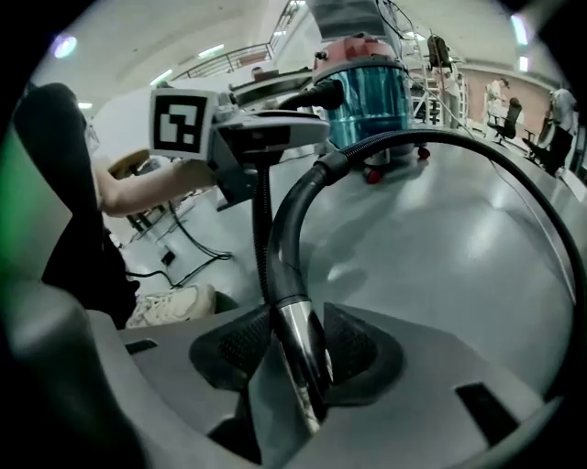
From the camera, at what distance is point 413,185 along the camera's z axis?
0.965 ft

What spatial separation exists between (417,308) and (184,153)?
315 mm

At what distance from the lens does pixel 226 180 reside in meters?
0.150

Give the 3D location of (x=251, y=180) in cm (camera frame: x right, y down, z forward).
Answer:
(-5.8, -7.3, 16.6)

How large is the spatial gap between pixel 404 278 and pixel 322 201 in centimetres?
26.3

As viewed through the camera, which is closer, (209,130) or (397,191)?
(209,130)

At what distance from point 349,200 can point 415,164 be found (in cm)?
32.9

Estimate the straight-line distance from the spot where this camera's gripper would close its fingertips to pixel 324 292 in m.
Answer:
0.101

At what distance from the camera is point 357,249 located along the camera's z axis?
0.225 meters

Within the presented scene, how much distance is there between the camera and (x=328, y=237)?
0.263 metres

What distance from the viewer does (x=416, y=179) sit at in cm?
30.5

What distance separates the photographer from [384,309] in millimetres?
148

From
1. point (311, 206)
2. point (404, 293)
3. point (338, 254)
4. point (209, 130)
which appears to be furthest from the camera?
point (311, 206)

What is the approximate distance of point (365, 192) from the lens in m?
0.331

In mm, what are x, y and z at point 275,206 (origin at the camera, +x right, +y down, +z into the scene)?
(-65, -94, 412)

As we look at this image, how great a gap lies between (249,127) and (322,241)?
212 millimetres

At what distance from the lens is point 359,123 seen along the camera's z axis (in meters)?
0.308

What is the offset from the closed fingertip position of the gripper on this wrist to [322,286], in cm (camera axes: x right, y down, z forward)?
(4.5, 2.0, 9.3)

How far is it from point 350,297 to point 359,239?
4.24 inches

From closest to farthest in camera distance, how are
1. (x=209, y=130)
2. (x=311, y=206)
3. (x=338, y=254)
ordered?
(x=209, y=130)
(x=338, y=254)
(x=311, y=206)

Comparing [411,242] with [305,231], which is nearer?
[411,242]

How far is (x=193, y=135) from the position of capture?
93 millimetres

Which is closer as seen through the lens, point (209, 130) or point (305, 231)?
point (209, 130)

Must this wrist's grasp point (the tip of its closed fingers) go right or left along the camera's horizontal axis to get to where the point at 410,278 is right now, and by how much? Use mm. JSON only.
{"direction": "right", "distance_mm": 167}

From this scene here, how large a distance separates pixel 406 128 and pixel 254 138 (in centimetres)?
47.1

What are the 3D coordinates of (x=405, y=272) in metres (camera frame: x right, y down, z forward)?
(0.158, 0.051, 0.169)
